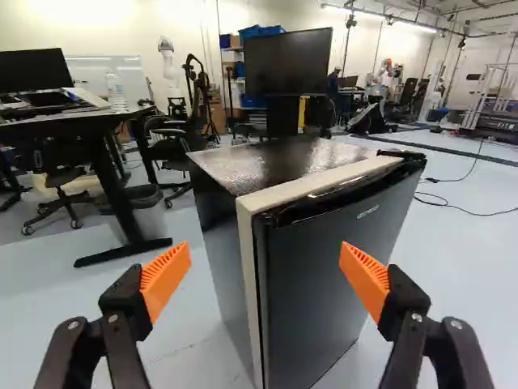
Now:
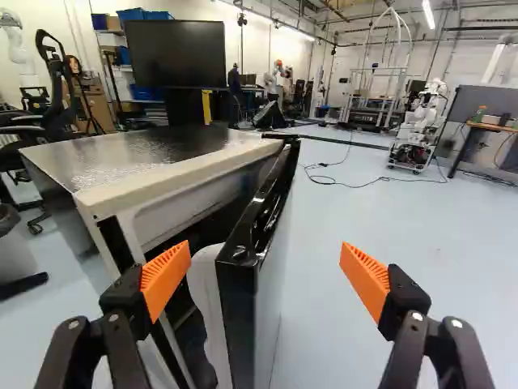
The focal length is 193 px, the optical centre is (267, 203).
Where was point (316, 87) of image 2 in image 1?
[432, 85]
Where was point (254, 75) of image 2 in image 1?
[355, 77]
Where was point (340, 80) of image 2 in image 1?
[468, 77]
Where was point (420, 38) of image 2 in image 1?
out of view
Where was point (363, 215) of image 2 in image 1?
[486, 253]
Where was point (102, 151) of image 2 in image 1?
[242, 161]
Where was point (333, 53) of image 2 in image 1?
[462, 45]
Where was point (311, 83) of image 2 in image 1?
[426, 81]
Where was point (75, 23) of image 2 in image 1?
[207, 44]
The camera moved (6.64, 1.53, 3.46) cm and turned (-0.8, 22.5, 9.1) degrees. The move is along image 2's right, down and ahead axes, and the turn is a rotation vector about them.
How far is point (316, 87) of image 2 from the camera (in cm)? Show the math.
In image 1: (432, 85)
Lens distortion: small
Without the rotation = (432, 85) rotated by (0.8, -22.5, -9.1) degrees = (315, 89)
Parallax in y = 89 − 87 = 2 px, too small to triangulate
Depth ≈ 805.5 cm
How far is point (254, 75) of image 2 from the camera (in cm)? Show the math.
In image 1: (355, 77)
Lens distortion: small
Without the rotation = (355, 77) rotated by (0.8, -22.5, -9.1) degrees = (255, 77)
Parallax in y = 77 − 75 = 2 px, too small to triangulate
Depth ≈ 624.8 cm
